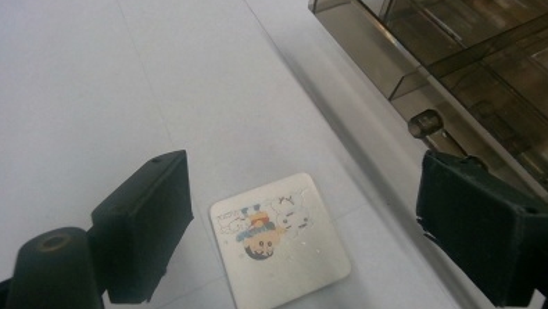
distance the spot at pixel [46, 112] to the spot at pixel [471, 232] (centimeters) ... 23.1
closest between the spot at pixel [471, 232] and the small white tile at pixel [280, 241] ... spot at pixel [471, 232]
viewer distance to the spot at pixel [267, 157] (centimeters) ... 17.7
